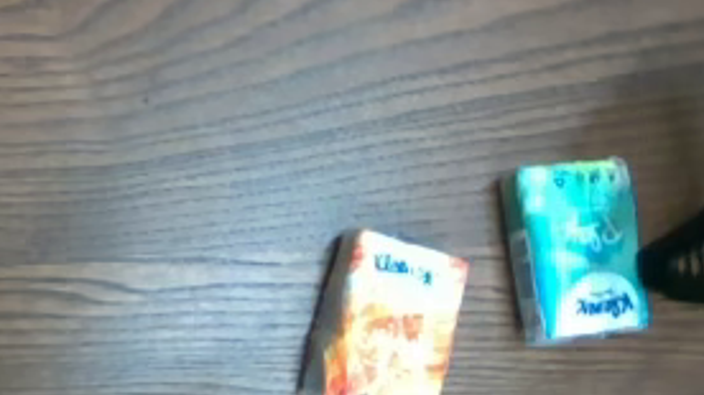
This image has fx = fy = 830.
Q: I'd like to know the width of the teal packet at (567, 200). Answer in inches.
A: 2.1 in
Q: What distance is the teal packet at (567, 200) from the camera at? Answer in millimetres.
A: 346 mm
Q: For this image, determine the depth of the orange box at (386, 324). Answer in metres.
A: 0.335 m
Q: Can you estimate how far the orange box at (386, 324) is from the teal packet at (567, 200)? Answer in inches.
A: 3.7 in
